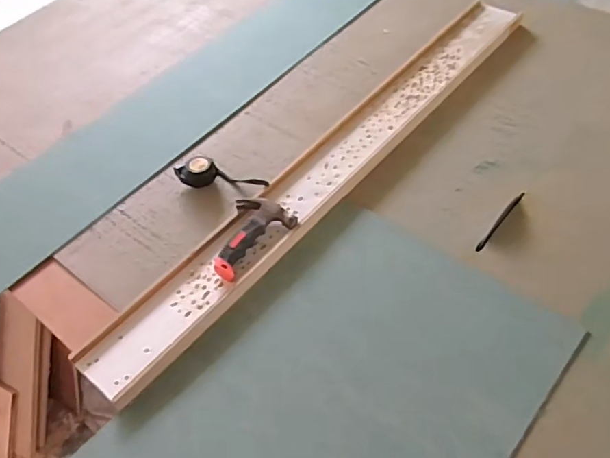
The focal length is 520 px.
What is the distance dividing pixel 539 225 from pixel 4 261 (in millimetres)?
933

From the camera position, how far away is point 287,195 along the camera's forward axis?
91.9 cm

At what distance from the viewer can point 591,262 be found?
79.9 cm

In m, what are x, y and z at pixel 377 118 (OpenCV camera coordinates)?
(0.138, -0.207, 1.036)

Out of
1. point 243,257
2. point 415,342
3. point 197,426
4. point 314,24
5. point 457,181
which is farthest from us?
point 314,24

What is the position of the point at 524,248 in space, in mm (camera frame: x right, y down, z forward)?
(345, 34, 843)

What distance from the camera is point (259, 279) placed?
0.800m

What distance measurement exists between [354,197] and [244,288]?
0.257 metres

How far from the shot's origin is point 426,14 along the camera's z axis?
50.24 inches

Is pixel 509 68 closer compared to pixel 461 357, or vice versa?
pixel 461 357

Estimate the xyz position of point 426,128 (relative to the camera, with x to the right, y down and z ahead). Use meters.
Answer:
(0.228, -0.185, 1.021)

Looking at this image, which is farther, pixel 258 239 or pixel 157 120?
pixel 157 120

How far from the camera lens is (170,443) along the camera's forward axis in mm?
641

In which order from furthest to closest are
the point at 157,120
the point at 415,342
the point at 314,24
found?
the point at 314,24 → the point at 157,120 → the point at 415,342

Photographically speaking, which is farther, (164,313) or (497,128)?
(497,128)

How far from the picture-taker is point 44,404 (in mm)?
1376

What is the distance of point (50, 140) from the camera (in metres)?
1.071

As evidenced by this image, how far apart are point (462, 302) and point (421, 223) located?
0.561 ft

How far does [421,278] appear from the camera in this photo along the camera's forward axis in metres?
0.767

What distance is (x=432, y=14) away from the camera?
126.8 centimetres

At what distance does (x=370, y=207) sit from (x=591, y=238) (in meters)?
0.343

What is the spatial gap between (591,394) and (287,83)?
82.3 centimetres

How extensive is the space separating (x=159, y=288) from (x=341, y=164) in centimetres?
39.4
